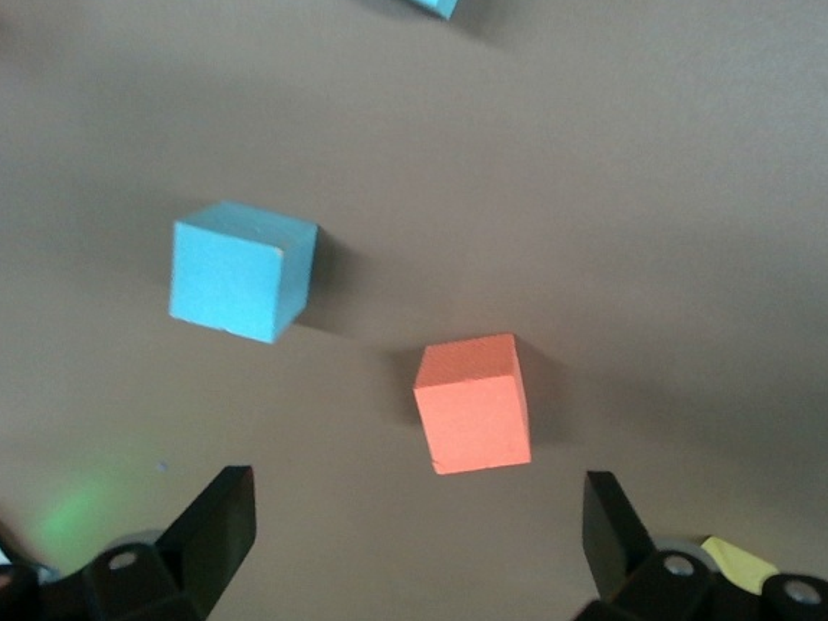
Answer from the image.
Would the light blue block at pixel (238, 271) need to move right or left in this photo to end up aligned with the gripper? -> right
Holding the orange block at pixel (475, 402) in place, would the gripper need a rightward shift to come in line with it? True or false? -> true
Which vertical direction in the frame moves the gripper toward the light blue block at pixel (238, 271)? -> up
